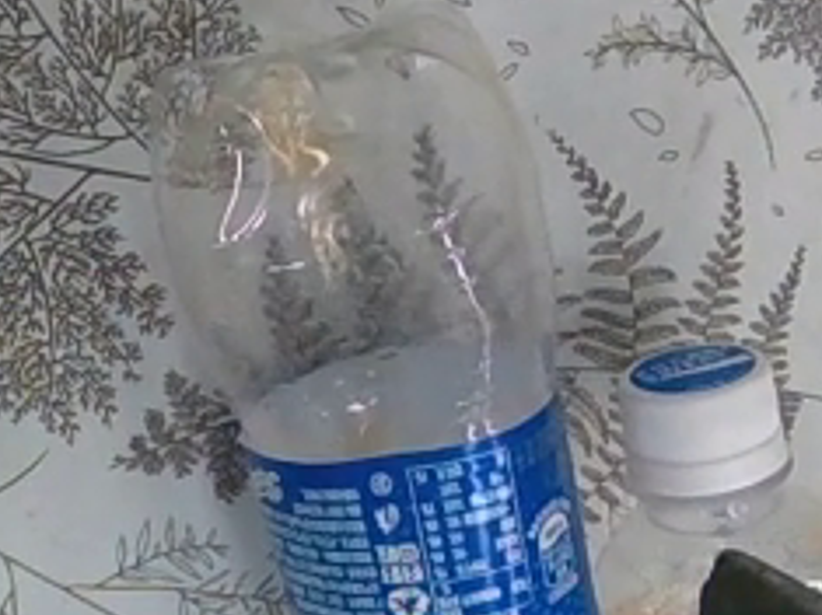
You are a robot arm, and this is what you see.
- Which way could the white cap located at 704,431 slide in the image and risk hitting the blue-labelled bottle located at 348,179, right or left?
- left
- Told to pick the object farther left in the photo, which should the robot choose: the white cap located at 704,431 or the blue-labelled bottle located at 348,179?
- the blue-labelled bottle
